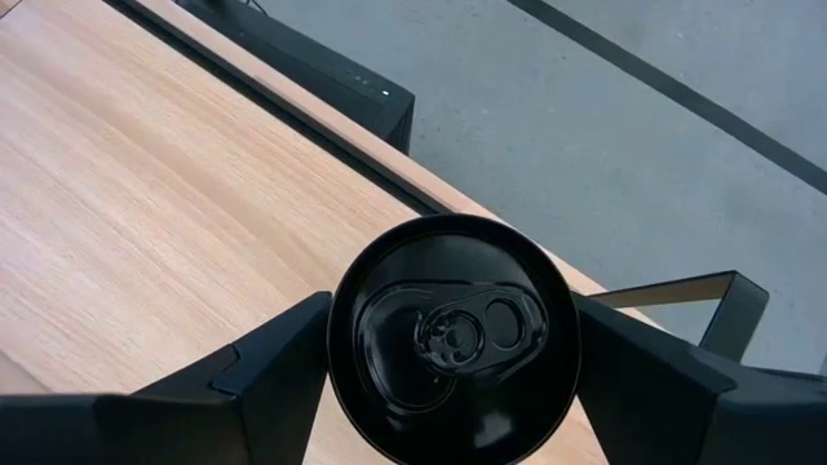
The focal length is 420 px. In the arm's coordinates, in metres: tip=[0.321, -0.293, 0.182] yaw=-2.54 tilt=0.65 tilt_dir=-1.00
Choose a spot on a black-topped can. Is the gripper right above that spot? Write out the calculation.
Black-topped can: at (452, 339)
Going straight down, the gripper lands at: (451, 305)
Offset right in the picture ~ -0.002 m
Offset up in the picture ~ -0.010 m
Picture right, in the arm's axes = (cos(yaw), sin(yaw)) = (cos(-2.54), sin(-2.54)) = (-0.824, -0.566)
Picture up, in the arm's axes = (-sin(yaw), cos(yaw)) = (0.566, -0.824)
Move = offset right * picture right + offset up * picture up = -0.002 * (-0.824, -0.566) + (-0.010) * (0.566, -0.824) = (-0.004, 0.009) m
New position = tip + move = (0.321, -0.293) + (-0.004, 0.009) = (0.317, -0.284) m
Distance to move = sqrt((-0.004)**2 + 0.009**2) = 0.010 m
Lined up (within 0.02 m)? 0.010 < 0.02, so yes
